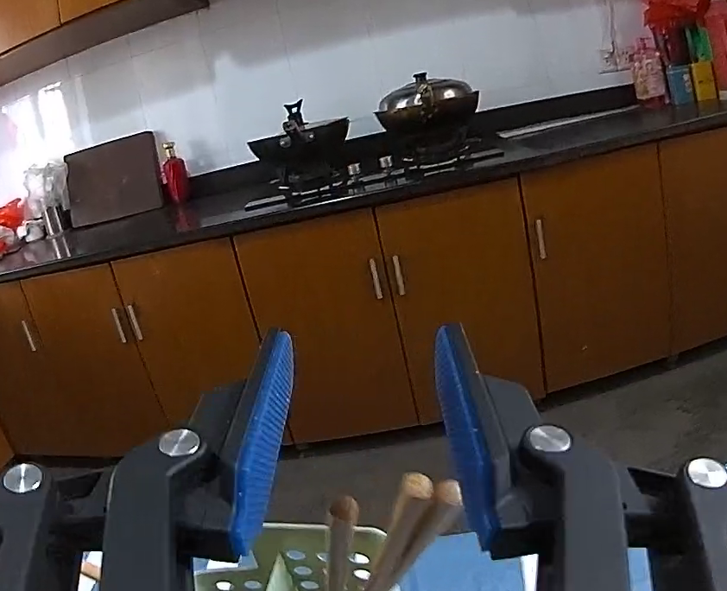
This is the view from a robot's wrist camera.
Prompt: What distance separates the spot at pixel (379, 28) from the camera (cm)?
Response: 168.4

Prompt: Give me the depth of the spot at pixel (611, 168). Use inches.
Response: 50.0

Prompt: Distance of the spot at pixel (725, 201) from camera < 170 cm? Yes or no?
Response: Yes

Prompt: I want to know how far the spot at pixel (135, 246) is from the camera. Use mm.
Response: 1385

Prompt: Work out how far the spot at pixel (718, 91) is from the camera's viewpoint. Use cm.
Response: 143.0

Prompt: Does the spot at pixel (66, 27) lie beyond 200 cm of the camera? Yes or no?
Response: No

